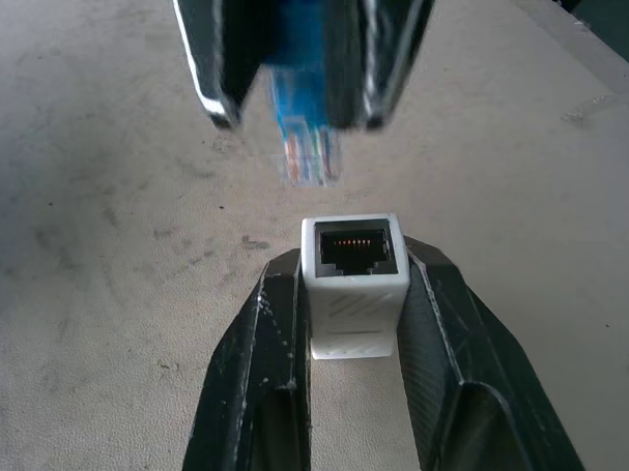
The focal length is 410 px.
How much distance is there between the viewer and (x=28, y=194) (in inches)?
5.24

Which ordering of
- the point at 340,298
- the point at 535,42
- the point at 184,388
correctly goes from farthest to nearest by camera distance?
1. the point at 535,42
2. the point at 184,388
3. the point at 340,298

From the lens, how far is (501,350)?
0.062m

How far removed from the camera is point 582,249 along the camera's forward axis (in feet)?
0.403

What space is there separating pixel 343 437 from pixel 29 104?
0.543ft

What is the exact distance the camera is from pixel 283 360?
0.204 ft

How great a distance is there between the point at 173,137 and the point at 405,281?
109 millimetres

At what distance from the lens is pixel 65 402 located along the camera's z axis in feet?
0.324

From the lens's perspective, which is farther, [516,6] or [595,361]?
[516,6]

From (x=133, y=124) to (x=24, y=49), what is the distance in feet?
0.242

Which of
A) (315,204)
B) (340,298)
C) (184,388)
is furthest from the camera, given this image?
(315,204)

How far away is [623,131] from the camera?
15.1cm

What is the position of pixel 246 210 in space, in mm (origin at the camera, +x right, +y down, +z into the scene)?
(-22, -8, 132)

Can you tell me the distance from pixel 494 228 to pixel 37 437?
0.442 ft

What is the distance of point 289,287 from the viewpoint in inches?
2.98

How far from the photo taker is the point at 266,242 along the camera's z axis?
0.411ft

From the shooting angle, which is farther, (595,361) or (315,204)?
(315,204)

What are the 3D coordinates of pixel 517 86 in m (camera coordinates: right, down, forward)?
(0.083, -0.061, 0.166)

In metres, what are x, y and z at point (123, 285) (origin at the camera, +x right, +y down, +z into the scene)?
(-0.055, 0.014, 0.116)

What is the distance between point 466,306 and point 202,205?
0.301 ft

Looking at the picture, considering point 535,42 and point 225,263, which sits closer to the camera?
point 225,263

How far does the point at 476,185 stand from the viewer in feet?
0.444

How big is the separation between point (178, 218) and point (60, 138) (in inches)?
2.41
